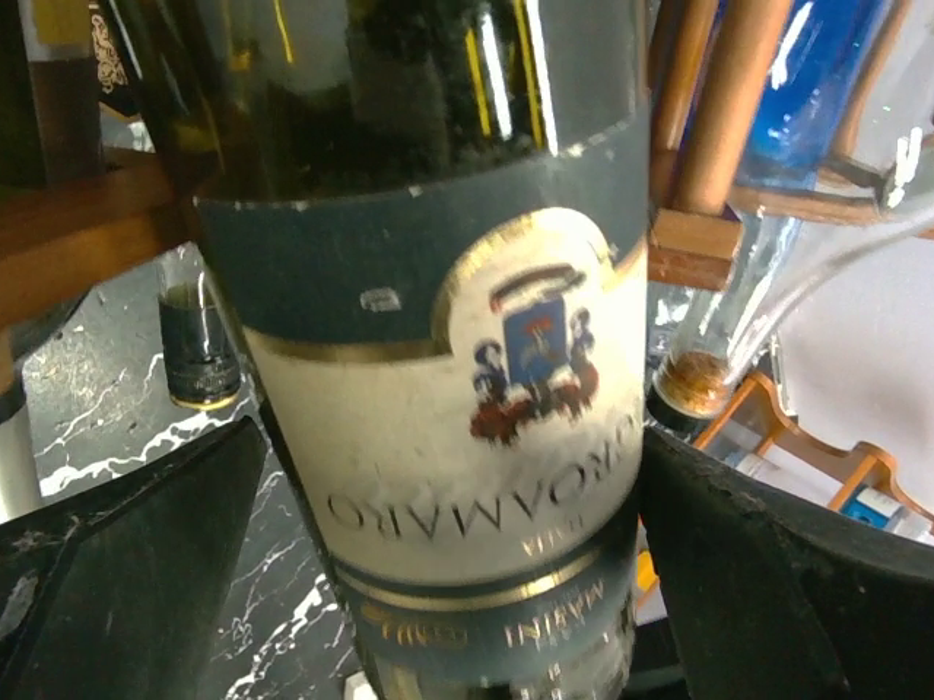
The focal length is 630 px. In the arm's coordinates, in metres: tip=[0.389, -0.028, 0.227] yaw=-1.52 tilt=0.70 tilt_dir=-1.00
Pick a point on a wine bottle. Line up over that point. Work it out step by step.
Wine bottle: at (422, 197)
Going straight down, the gripper lands at: (441, 431)
Offset right in the image: about -0.027 m
Offset up in the image: about 0.070 m
Image right, in the arm's axes = (cos(yaw), sin(yaw)) = (cos(-1.52), sin(-1.52)) = (0.051, -0.999)
Image up, in the arm's axes = (-sin(yaw), cos(yaw)) = (0.999, 0.051)
Move = offset right * image right + offset up * image up = -0.027 * (0.051, -0.999) + 0.070 * (0.999, 0.051) = (0.069, 0.031) m
Goal = tip + move = (0.389, -0.028) + (0.069, 0.031) = (0.458, 0.003) m
Distance to move = sqrt(0.069^2 + 0.031^2) = 0.076 m
Lined up to begin with (within 0.02 m)? 0.076 >= 0.02, so no
